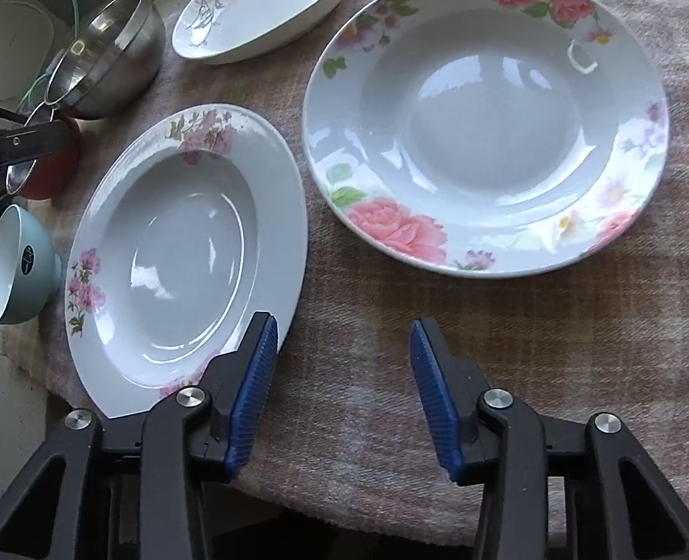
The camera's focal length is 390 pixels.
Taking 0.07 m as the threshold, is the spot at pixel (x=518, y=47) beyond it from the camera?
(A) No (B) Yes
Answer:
B
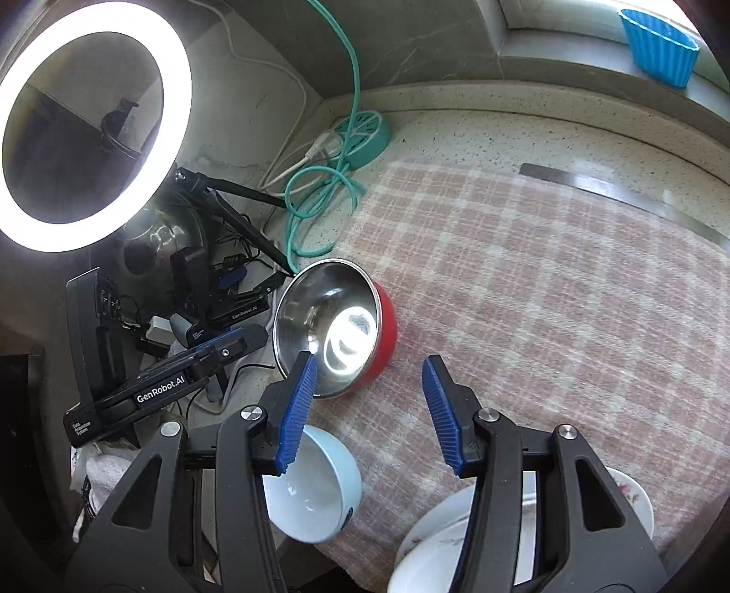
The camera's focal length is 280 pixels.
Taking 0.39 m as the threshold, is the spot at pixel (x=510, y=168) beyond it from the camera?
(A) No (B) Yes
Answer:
A
